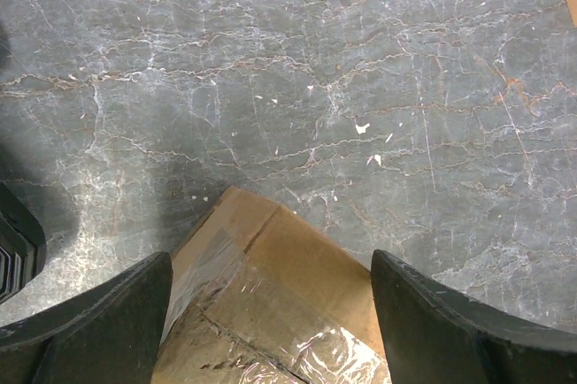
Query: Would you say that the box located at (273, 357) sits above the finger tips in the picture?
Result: No.
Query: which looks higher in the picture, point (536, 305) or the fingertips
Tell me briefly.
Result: The fingertips are higher in the picture.
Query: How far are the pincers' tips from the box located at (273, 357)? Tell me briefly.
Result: The box located at (273, 357) sits 3.5 cm from the gripper's fingertips.
